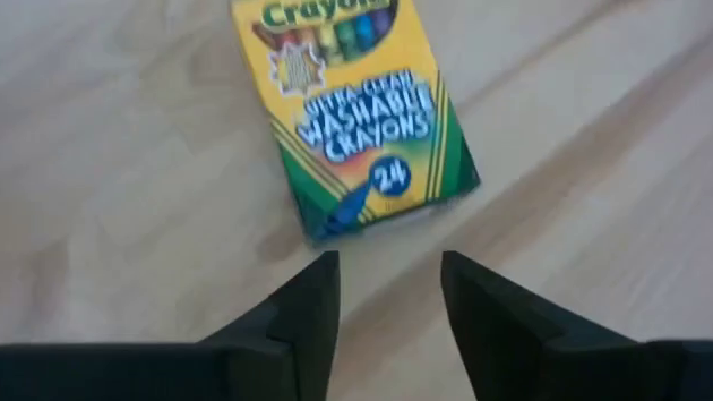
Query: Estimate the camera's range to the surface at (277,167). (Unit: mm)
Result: 164
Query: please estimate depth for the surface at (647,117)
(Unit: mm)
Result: 194
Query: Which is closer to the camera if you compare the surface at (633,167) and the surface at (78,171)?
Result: surface at (78,171)
